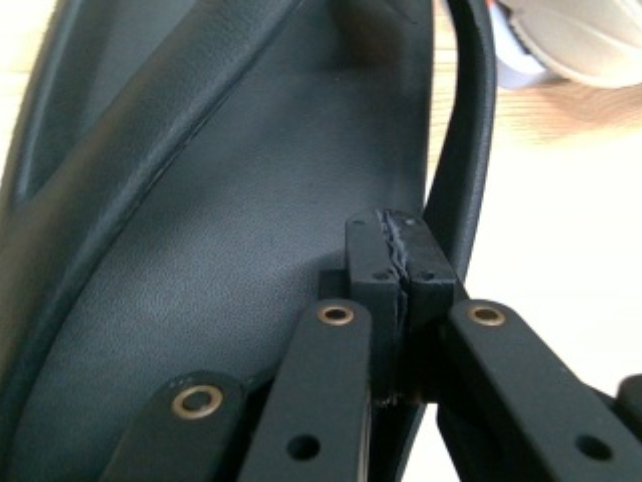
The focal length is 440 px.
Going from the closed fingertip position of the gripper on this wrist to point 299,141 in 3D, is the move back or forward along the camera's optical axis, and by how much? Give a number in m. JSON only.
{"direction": "forward", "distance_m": 0.033}

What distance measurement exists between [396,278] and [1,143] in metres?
0.104

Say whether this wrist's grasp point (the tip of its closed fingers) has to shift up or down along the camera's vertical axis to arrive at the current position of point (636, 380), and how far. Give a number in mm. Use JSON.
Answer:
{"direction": "down", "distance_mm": 18}

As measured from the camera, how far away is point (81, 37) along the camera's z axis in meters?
0.111

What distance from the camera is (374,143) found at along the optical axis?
0.159 metres

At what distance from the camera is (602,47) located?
17.0 cm

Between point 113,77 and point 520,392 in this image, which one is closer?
point 520,392

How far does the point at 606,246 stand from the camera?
19.3 cm

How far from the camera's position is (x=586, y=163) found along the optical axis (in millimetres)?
203

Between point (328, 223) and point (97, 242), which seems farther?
point (328, 223)

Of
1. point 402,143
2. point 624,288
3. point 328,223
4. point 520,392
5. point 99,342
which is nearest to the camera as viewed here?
point 520,392

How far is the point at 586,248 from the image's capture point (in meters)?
0.188

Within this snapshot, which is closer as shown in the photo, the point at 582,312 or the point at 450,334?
the point at 450,334

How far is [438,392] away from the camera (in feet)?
0.279

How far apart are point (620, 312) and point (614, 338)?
1.3cm

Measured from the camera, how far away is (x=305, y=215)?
13.6 centimetres

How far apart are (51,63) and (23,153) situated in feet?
0.075

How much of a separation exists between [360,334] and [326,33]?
0.426ft

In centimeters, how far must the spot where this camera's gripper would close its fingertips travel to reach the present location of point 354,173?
4.7

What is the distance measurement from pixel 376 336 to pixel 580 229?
0.503 feet

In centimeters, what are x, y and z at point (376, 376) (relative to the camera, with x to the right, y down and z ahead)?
(1.0, 2.6, 8.2)

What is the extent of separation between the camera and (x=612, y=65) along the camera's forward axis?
175 millimetres

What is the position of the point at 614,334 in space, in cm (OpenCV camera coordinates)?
(12.7, 4.0, 18.1)

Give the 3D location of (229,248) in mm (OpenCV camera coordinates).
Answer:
(-25, 2, 120)

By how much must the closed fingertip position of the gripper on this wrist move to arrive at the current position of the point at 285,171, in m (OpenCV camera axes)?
(-0.026, -0.024, 0.027)

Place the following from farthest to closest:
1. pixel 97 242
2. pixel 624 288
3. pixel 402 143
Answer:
1. pixel 624 288
2. pixel 402 143
3. pixel 97 242

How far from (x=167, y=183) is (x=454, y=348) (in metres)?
0.084
